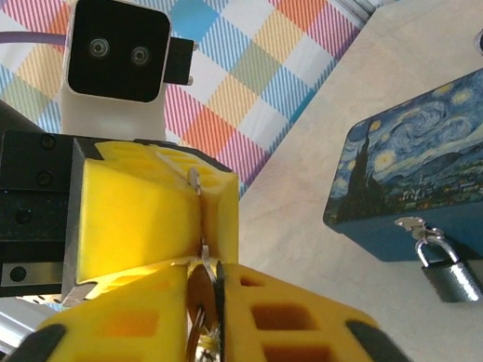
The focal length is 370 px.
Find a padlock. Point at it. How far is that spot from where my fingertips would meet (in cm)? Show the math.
Where the fingertips would meet: pixel (204, 284), depth ≈ 9.3 cm
Padlock: pixel (451, 277), depth ≈ 26.6 cm
Ahead = object depth - fingertip depth = 26.6 - 9.3 = 17.3 cm
Right of the fingertips ≈ 18.5 cm
Down from the fingertips ≈ 6.1 cm
Distance = √(ahead² + right² + down²) = √(17.3² + 18.5² + 6.1²) = 26.1 cm
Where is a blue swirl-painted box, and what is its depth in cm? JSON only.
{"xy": [422, 159], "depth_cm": 28.6}
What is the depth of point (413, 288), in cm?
31.2
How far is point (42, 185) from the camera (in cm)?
14.6
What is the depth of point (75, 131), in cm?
16.9
